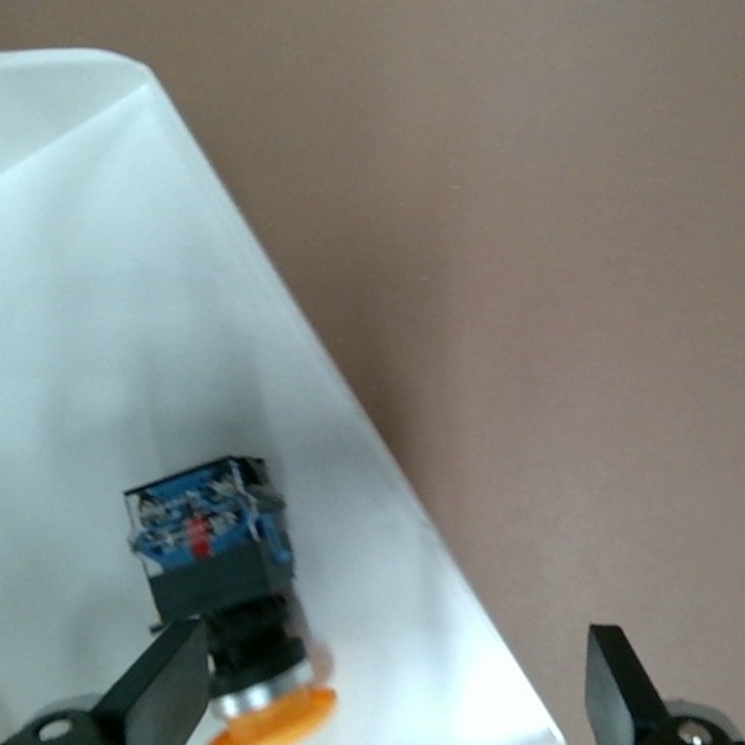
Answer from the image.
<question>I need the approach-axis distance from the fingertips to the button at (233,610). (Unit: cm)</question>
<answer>1.8 cm</answer>
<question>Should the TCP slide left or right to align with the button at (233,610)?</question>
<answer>left</answer>
